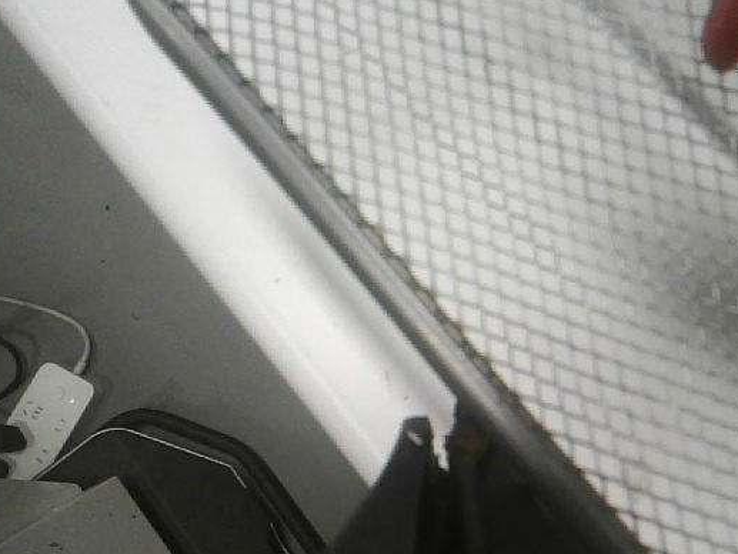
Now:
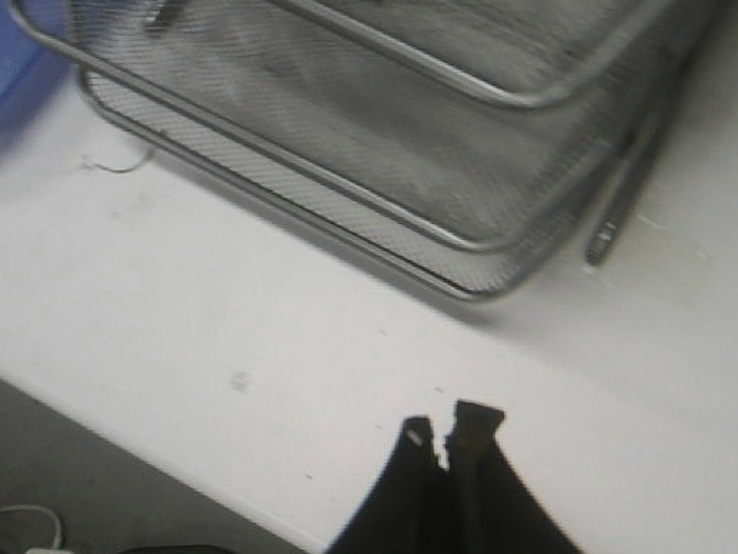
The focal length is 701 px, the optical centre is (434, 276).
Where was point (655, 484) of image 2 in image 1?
out of view
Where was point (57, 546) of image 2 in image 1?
[79, 370]
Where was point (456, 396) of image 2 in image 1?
out of view
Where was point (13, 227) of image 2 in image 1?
[315, 20]
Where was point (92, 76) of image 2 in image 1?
out of view
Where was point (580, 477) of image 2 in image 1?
out of view
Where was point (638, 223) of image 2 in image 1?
out of view
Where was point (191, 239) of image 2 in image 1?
[617, 165]
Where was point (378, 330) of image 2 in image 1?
out of view
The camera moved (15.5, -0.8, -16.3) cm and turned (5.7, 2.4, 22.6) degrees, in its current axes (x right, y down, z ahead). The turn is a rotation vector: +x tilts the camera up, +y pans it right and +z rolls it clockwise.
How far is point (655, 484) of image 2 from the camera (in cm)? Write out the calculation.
Same point in image 1: out of view, so can't triangulate
Depth ≈ 31.5 cm
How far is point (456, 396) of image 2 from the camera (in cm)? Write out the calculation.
Same point in image 1: out of view, so can't triangulate
Depth ≈ 33.2 cm
